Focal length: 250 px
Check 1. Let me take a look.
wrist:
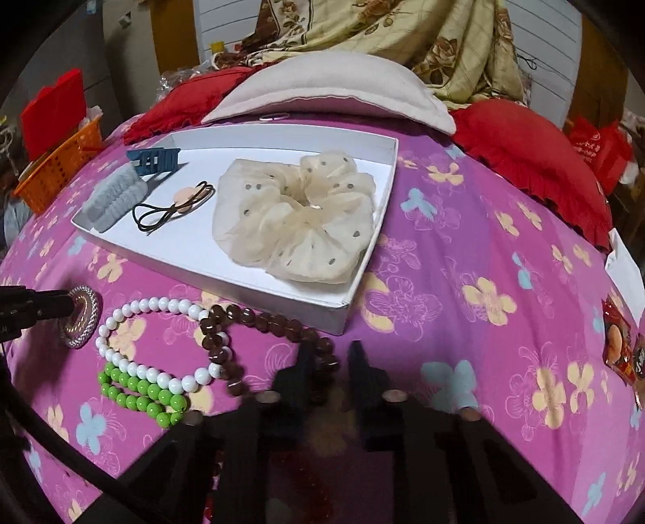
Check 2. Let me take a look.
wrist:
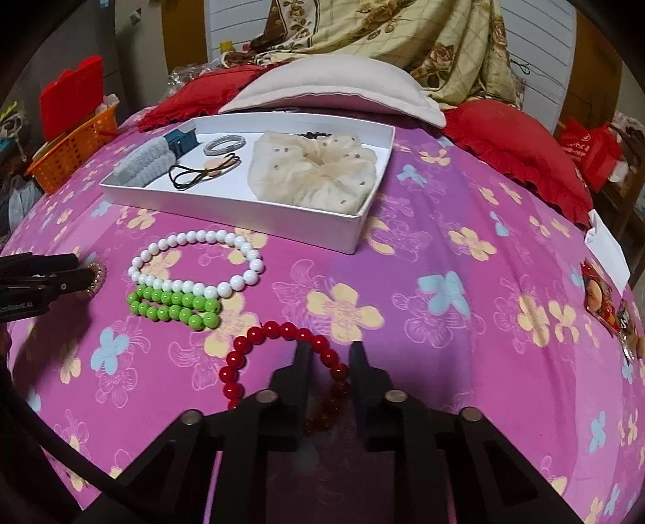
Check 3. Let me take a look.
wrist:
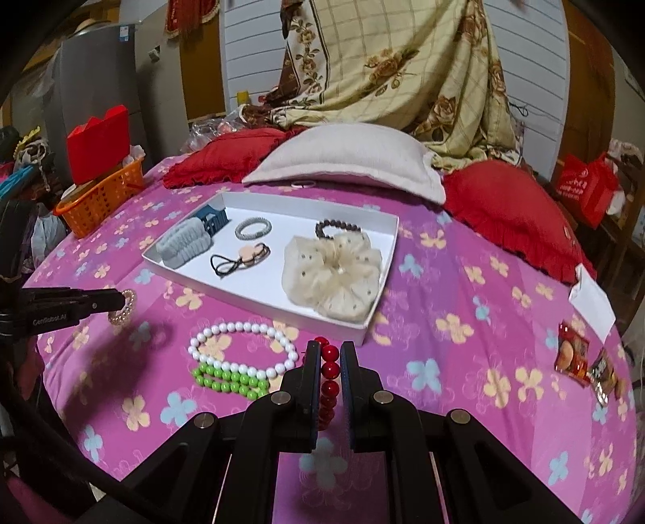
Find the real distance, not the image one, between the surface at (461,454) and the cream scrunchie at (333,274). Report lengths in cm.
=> Measured point to point, the surface at (461,454) and the cream scrunchie at (333,274) are 22.4 centimeters apart.
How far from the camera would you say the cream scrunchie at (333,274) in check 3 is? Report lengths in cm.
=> From the look of it, the cream scrunchie at (333,274) in check 3 is 26.1 centimeters from the camera.
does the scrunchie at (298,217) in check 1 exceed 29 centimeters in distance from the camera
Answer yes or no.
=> No.
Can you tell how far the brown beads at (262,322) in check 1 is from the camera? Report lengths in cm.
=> Measured from the camera, the brown beads at (262,322) in check 1 is 13.3 centimeters away.
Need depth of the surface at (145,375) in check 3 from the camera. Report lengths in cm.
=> The surface at (145,375) in check 3 appears at a camera distance of 20.4 centimeters.
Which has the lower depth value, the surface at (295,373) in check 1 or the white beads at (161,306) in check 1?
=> From the camera's viewpoint, the closer of the surface at (295,373) in check 1 and the white beads at (161,306) in check 1 is the surface at (295,373) in check 1.
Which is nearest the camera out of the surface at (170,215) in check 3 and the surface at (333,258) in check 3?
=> Of the surface at (170,215) in check 3 and the surface at (333,258) in check 3, the camera is closer to the surface at (333,258) in check 3.
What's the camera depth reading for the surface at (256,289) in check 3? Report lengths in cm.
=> The camera depth at the surface at (256,289) in check 3 is 29.0 centimeters.
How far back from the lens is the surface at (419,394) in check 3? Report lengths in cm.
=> The camera's distance to the surface at (419,394) in check 3 comes out to 19.3 centimeters.
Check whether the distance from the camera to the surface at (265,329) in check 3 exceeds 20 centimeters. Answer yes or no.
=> Yes.
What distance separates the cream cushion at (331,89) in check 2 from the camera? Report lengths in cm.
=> The cream cushion at (331,89) in check 2 sits 32.6 centimeters from the camera.
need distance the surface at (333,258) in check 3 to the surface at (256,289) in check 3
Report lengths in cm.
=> Taking depth into account, the surface at (333,258) in check 3 and the surface at (256,289) in check 3 are 9.9 centimeters apart.
